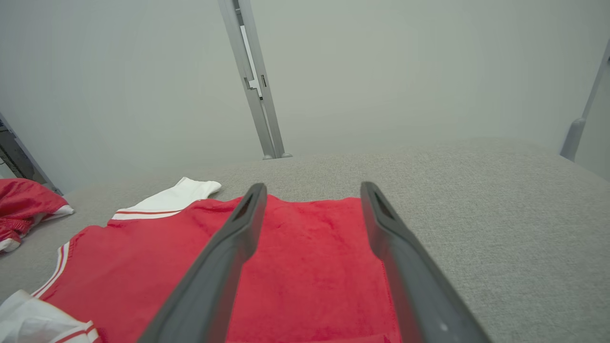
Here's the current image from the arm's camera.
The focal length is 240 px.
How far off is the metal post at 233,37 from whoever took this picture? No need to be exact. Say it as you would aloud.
sixty-six centimetres
